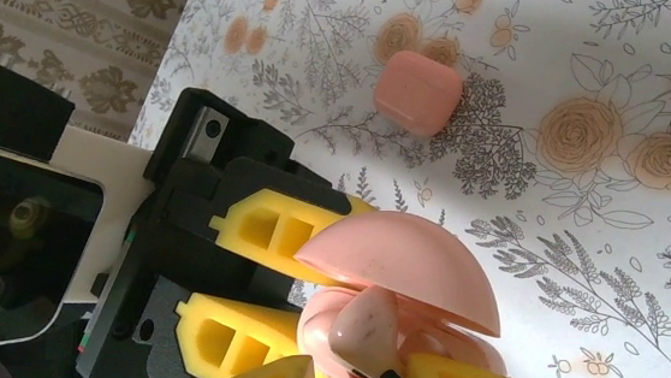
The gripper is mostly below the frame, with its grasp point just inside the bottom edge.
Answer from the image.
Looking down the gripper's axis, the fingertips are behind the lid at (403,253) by 8 mm.
